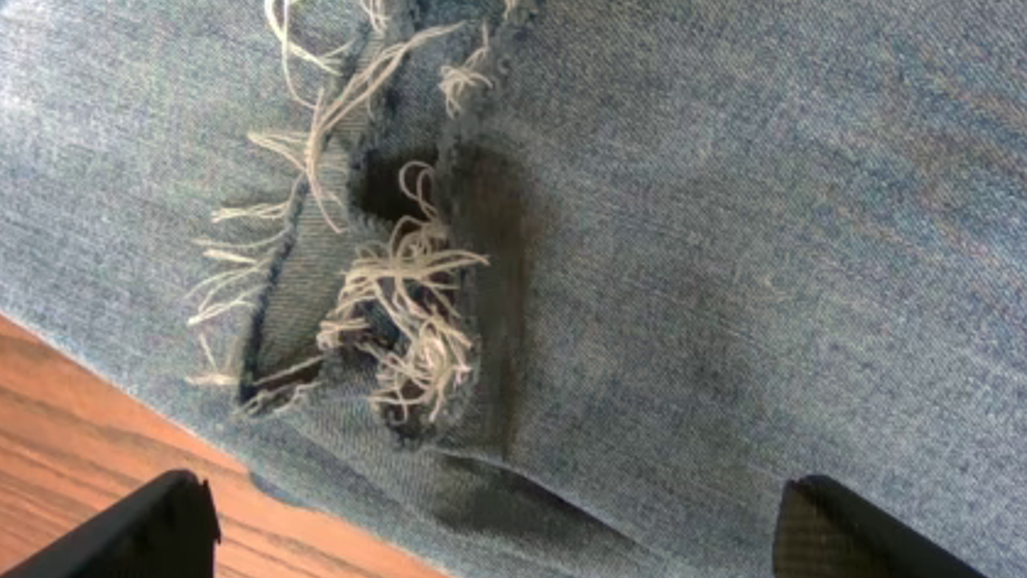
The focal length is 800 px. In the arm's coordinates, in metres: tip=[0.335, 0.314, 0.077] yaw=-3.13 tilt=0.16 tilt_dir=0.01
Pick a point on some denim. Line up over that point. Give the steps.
Denim: pixel (861, 165)
Where the gripper would land: (556, 237)
Error right in the picture ~ 0.057 m
Error up in the picture ~ 0.020 m
Picture right, in the arm's axes = (cos(yaw), sin(yaw)) = (cos(-3.13), sin(-3.13)) = (-1.000, -0.012)
Picture up, in the arm's axes = (-sin(yaw), cos(yaw)) = (0.012, -1.000)
Move = error right * picture right + error up * picture up = 0.057 * (-1.000, -0.012) + 0.020 * (0.012, -1.000) = (-0.057, -0.021) m
New position = tip + move = (0.335, 0.314) + (-0.057, -0.021) = (0.278, 0.293) m
Distance to move = sqrt((-0.057)**2 + (-0.021)**2) = 0.061 m
Already lined up (within 0.02 m)? 0.061 >= 0.02, so no
